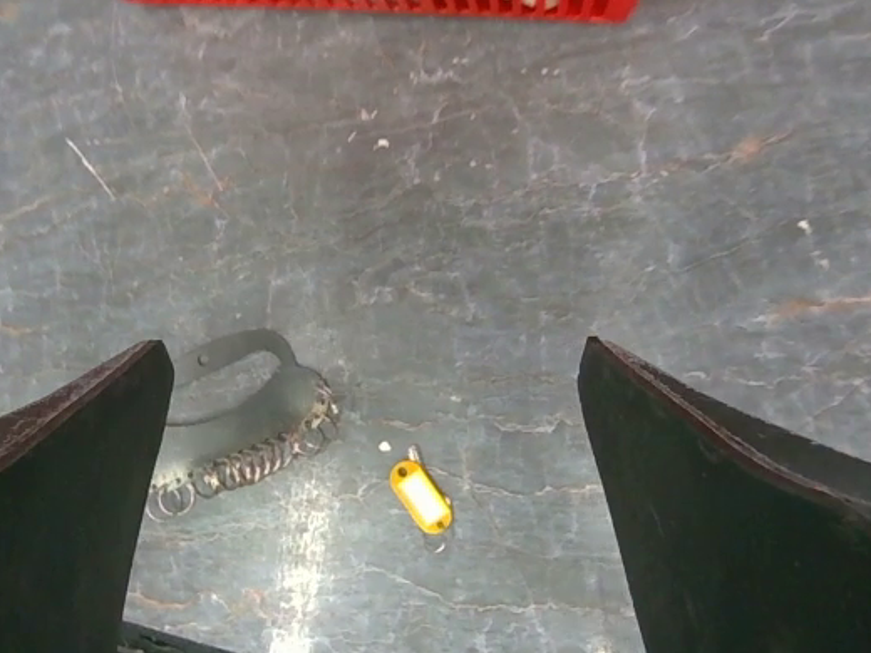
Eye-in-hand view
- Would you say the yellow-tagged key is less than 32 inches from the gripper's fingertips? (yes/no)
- Yes
